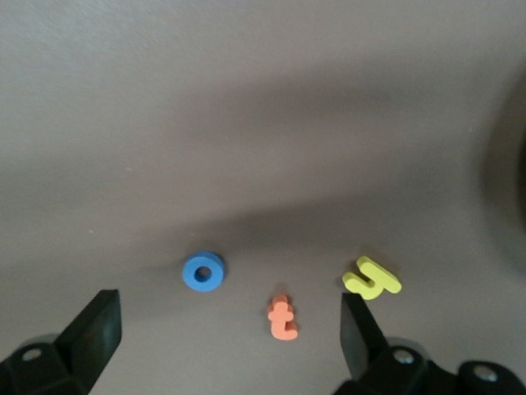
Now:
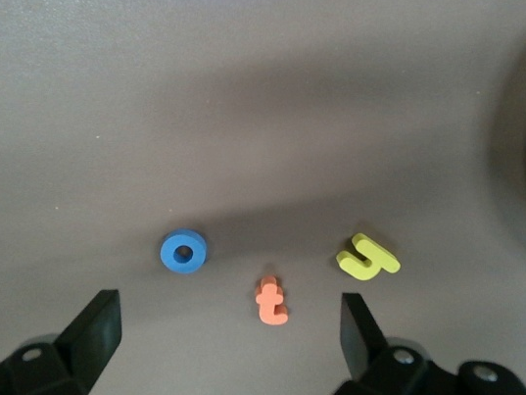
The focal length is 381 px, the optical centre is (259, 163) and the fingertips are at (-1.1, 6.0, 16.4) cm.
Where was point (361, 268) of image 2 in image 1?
[365, 288]
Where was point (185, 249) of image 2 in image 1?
[205, 269]
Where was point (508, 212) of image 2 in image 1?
[501, 232]
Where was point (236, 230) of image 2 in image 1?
[251, 252]
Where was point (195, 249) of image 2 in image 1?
[214, 270]
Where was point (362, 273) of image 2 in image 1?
[366, 293]
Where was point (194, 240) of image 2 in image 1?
[213, 262]
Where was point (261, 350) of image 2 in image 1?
[272, 364]
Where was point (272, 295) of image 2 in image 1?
[283, 312]
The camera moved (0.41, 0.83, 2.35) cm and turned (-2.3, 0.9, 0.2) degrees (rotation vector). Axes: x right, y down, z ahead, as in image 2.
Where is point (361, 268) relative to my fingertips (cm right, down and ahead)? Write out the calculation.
In image 1: (365, 288)
Lens distortion: small
Without the rotation = (365, 288) rotated by (2.3, -0.9, -0.2) degrees = (358, 270)
Shift in x = 358 - 361 = -3 px, too small to triangulate
Depth: about 22.3 cm
Right of the camera = (x - centre x) * depth / focal length = (361 - 259) * 22.3 / 381 = 6.0 cm
Down from the camera = (y - centre y) * depth / focal length = (268 - 163) * 22.3 / 381 = 6.1 cm
Offset = (right, down, depth) - fingertips = (6.0, 6.1, 22.3) - (-1.1, 6.0, 16.4) = (7.1, 0.1, 5.9) cm
Would the fingertips close on that exact spot? no
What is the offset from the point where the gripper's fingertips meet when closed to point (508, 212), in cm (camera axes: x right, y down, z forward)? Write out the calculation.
In image 1: (501, 232)
Lens distortion: small
Without the rotation = (501, 232) rotated by (2.3, -0.9, -0.2) degrees = (491, 215)
Shift in x = 491 - 508 = -17 px
Pixels from centre = 491 - 259 = 232 px
Depth = (focal length * move right - pixels from centre * move ahead) / shift = (381 * 0.41 - 232 * 2.35) / (-17) = (156.21 - 545.2) / (-17) = -388.99 / (-17) = 22.9 cm
Right of the camera: about 15.2 cm
Down from the camera: about 3.0 cm
Offset = (right, down, depth) - fingertips = (15.2, 3.0, 22.9) - (-1.1, 6.0, 16.4) = (16.3, -3.0, 6.5) cm
Would the fingertips close on that exact spot? no
